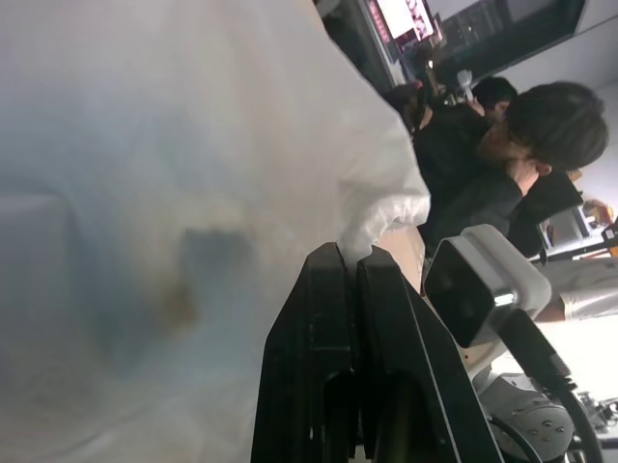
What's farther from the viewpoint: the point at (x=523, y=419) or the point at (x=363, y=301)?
The point at (x=523, y=419).
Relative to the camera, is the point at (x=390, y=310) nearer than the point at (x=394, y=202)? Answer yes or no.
Yes.
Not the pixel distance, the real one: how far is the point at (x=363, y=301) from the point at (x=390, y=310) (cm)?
0.5cm.
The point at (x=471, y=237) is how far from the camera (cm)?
16.7cm.
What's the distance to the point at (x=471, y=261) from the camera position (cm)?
15.7cm.
